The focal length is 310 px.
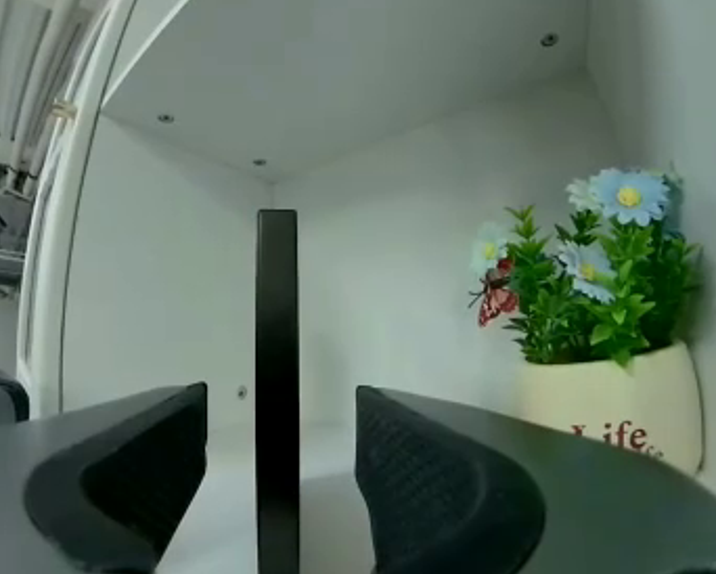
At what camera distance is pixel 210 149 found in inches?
11.65

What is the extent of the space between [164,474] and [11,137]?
3.482m

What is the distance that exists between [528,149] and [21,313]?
2.075 feet

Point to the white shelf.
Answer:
[218, 531]

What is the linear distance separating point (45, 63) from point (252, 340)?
1709mm

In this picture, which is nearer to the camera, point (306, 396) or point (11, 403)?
point (11, 403)

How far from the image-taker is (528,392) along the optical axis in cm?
18.5

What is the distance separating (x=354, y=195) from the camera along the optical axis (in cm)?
33.9

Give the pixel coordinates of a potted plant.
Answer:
[606, 376]

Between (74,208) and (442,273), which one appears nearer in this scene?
(74,208)

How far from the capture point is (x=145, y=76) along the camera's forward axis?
17.4 centimetres

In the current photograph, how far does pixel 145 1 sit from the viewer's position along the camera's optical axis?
22.6 centimetres

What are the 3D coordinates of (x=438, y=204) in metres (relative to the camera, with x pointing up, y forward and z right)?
(0.076, 0.295, 0.078)

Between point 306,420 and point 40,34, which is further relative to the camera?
point 40,34

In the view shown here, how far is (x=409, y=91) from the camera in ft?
0.813

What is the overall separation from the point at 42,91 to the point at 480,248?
2117 mm

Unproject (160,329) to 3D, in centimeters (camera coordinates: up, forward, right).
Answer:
(-4.4, 25.1, -17.5)

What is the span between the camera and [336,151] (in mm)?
337

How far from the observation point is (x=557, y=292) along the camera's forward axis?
165 mm
